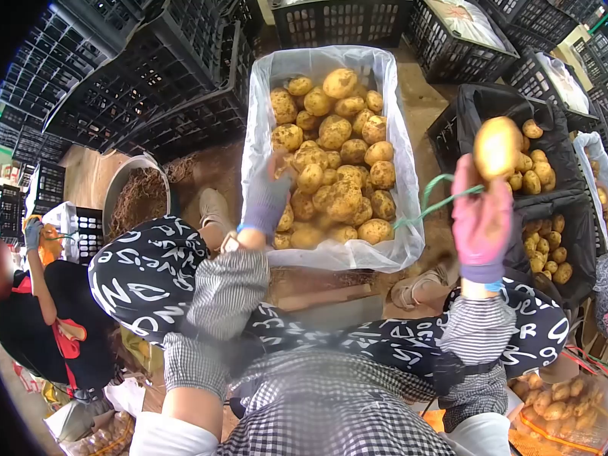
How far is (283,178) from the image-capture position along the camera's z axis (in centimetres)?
36.5

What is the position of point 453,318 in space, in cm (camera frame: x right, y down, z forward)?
(20.3, 12.6, 25.7)

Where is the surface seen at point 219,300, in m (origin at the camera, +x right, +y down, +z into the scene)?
(-0.113, 0.094, 0.283)

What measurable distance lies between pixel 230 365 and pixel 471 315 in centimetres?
39.4

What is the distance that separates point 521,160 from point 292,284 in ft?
2.890

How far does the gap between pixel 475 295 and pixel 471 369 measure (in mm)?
116

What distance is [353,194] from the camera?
45.6 cm

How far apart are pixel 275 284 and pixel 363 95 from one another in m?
0.605

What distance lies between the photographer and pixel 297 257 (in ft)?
1.343

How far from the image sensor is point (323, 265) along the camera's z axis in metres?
0.406

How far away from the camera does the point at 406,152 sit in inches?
16.34

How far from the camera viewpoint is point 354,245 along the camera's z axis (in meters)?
0.428

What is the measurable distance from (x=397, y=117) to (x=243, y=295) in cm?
44.6

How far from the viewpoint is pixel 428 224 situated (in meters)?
0.710

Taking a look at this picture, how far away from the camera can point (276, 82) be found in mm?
541

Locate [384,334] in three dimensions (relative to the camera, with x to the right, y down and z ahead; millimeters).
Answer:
(151, 206, 397)

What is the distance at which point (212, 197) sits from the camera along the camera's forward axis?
0.735 m
